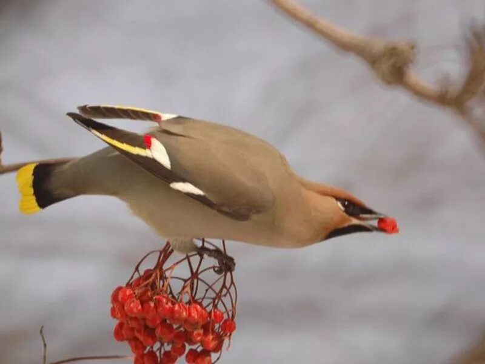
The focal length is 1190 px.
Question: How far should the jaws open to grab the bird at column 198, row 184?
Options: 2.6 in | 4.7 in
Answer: 2.6 in

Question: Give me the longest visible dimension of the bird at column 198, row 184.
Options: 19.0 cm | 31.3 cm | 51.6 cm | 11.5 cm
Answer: 19.0 cm

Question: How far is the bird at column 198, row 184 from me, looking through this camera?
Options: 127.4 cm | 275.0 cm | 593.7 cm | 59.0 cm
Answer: 59.0 cm

